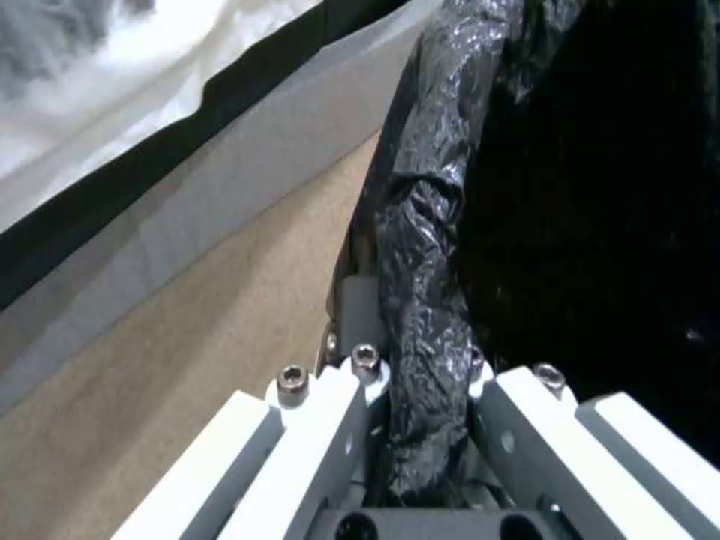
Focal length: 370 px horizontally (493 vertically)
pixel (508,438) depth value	83 mm
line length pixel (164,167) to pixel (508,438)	447 mm
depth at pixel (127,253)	483 mm
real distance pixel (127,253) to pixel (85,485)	216 mm
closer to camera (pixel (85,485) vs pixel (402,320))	pixel (402,320)
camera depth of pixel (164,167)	425 mm
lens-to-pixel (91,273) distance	454 mm
